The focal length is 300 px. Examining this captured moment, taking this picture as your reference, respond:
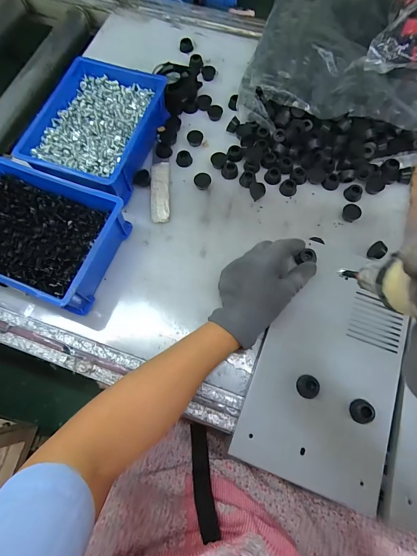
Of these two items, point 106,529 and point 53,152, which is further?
point 53,152

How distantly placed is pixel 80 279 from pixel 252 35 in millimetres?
541

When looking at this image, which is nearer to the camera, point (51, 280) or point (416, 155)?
point (51, 280)

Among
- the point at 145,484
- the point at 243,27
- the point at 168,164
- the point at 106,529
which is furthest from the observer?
the point at 243,27

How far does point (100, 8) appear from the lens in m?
0.623

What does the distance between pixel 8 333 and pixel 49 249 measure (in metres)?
0.116

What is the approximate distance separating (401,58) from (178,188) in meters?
0.358

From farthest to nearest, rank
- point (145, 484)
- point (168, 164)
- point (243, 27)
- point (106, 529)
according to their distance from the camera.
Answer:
1. point (243, 27)
2. point (168, 164)
3. point (145, 484)
4. point (106, 529)

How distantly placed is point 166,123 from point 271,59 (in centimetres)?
18.0

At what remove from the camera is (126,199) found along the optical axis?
1.414 feet

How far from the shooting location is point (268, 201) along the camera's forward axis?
43.3 cm

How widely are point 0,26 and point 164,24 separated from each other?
341 mm

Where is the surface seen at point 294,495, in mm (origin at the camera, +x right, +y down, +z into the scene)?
(124, 313, 431)

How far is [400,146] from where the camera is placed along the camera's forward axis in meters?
0.426

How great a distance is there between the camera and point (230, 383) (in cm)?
35.5

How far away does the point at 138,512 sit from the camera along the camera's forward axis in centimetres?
37.0

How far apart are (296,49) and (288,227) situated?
27.1 centimetres

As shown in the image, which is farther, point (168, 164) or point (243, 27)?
point (243, 27)

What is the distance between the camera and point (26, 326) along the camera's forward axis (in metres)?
0.378

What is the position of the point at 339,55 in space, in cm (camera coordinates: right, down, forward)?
(19.8, -33.7, 45.1)

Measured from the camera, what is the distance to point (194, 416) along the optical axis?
342mm

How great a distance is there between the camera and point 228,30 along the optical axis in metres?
0.548

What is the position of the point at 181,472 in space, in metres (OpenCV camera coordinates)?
(-0.038, 0.272, 0.417)
